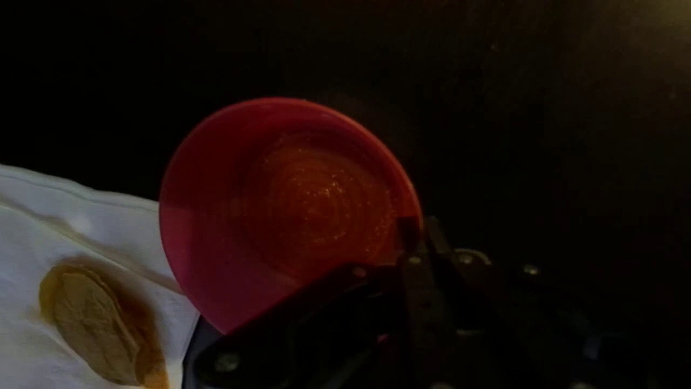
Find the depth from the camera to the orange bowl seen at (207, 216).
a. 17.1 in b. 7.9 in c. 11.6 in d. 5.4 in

b.

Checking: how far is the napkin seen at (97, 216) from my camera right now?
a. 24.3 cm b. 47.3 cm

a.

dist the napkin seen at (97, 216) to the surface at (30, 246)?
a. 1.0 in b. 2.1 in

b.

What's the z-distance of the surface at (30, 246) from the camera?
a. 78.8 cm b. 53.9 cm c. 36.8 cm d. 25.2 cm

d.

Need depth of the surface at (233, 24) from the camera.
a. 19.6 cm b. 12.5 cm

a.

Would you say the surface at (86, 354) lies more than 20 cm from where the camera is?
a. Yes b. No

a.

